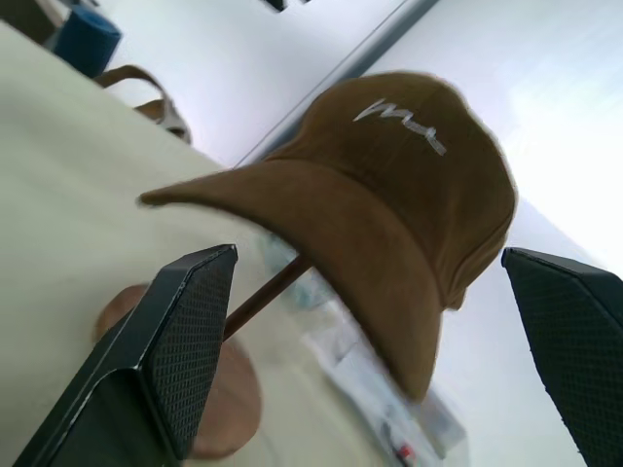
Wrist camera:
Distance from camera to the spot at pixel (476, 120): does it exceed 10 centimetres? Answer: yes
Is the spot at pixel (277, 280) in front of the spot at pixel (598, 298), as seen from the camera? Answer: no
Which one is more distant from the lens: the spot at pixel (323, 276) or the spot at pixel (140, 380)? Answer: the spot at pixel (323, 276)
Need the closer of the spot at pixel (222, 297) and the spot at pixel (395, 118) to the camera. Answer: the spot at pixel (222, 297)
